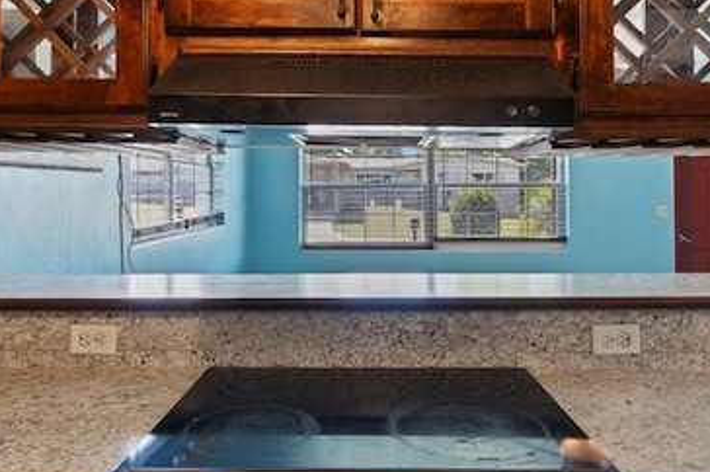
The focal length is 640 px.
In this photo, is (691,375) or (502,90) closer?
(502,90)

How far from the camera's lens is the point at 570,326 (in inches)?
63.6

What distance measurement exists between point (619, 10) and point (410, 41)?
17.2 inches

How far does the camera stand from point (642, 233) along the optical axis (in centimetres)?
584

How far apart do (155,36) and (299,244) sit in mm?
5163

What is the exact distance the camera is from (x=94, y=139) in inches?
58.0

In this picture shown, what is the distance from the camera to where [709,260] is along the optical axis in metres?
5.77

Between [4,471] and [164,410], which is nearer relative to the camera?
[4,471]

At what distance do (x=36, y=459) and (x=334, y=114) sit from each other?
0.79 meters

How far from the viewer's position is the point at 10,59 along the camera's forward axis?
132 cm

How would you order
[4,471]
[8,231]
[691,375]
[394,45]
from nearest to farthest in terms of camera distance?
1. [4,471]
2. [394,45]
3. [691,375]
4. [8,231]

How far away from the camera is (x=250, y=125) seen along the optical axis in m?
1.21

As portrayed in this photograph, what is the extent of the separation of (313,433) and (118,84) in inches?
31.4

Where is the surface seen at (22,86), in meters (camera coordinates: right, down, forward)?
(-0.68, -0.31, 1.31)

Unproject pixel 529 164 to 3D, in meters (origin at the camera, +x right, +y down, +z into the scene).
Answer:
(1.69, -0.69, 6.19)

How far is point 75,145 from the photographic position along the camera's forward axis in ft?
5.27

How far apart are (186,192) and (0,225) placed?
2410 millimetres

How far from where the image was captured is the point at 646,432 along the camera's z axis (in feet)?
3.98

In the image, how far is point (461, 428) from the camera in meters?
1.25

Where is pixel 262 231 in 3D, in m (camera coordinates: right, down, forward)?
(-0.93, -0.05, 6.43)

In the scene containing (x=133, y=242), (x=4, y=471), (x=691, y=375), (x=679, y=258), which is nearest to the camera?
(x=4, y=471)

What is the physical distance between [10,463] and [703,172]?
19.7 feet

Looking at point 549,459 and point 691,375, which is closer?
point 549,459
